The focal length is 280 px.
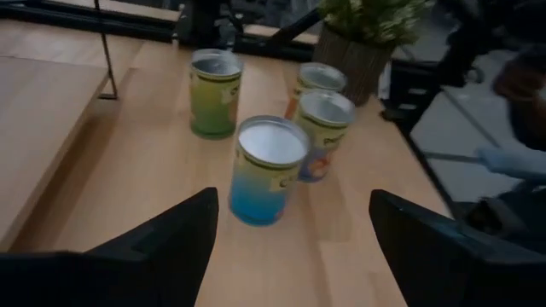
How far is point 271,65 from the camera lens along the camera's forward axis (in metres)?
0.570

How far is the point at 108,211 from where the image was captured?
0.270 m

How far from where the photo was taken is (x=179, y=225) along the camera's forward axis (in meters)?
0.072

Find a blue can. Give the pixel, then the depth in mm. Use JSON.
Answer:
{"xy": [265, 170], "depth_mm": 238}

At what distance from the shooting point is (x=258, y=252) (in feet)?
0.892

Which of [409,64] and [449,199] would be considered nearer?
[449,199]

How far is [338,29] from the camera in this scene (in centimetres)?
42.7

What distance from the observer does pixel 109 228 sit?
0.848 ft

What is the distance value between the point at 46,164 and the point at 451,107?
2973 millimetres

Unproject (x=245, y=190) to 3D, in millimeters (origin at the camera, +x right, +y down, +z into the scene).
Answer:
(-28, 32, 263)

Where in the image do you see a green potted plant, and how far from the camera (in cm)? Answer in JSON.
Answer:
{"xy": [367, 20], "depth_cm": 40.4}

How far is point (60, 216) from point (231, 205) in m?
0.160

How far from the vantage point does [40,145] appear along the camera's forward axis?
25.7cm

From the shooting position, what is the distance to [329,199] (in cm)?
34.0

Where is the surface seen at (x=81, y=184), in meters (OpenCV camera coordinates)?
(-0.202, 0.029, 0.285)

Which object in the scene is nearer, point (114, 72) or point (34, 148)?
point (34, 148)

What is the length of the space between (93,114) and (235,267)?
0.918 feet

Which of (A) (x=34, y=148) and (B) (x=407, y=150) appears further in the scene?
(B) (x=407, y=150)

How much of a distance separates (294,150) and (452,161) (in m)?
2.081
